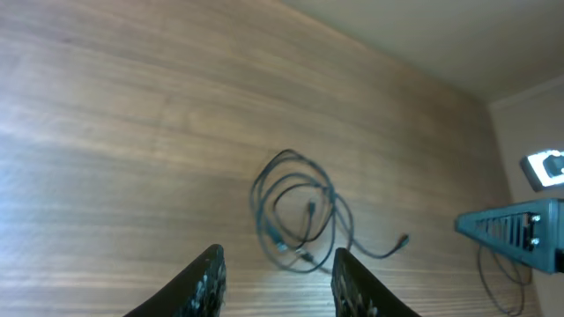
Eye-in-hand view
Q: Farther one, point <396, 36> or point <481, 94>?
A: point <481, 94>
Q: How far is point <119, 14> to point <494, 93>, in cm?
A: 102
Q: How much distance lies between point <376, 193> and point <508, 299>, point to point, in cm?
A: 45
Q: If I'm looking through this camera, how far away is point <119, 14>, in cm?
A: 41
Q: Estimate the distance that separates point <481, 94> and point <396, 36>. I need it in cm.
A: 42
